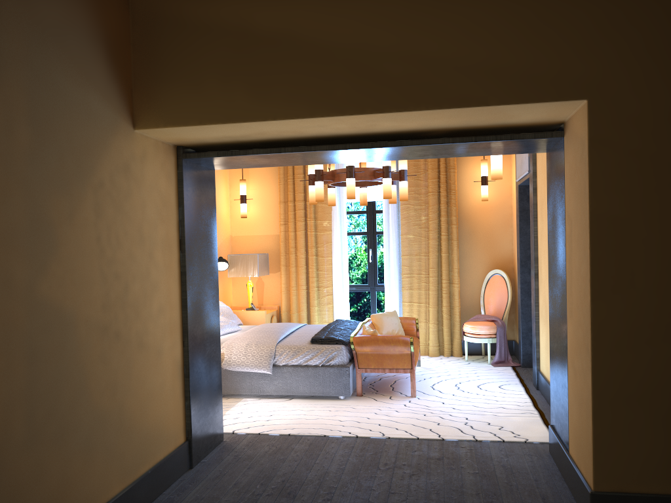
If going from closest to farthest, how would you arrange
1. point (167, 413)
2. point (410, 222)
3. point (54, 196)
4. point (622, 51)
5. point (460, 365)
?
point (54, 196) → point (622, 51) → point (167, 413) → point (460, 365) → point (410, 222)

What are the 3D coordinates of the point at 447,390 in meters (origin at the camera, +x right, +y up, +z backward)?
(1.14, -1.28, -5.90)

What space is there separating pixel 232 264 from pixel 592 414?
5383 mm

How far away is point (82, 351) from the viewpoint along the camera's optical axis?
9.32 feet

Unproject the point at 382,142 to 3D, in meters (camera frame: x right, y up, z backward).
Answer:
(0.30, 0.77, -3.68)

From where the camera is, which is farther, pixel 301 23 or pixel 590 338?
pixel 301 23

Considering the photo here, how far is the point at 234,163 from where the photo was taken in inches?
164

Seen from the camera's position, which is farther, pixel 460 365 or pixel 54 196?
pixel 460 365

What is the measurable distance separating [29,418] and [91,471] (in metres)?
0.57

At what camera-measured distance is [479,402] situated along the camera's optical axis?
17.7ft

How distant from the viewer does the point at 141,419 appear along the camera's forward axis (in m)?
3.39

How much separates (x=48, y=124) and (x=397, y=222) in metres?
5.57

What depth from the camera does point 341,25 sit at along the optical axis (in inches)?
124

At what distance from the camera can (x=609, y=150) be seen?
9.61ft

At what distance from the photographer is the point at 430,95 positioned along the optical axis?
10.1 feet

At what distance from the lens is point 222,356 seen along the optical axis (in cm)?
573

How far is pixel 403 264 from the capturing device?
778 cm

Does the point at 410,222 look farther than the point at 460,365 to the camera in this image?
Yes

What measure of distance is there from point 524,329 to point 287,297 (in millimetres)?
3143

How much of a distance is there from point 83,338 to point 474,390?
411cm

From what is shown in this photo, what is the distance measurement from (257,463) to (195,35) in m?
2.80

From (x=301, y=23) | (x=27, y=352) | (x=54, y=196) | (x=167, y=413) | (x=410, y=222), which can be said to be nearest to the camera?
(x=27, y=352)

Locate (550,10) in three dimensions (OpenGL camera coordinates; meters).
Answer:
(1.09, 1.29, -2.96)
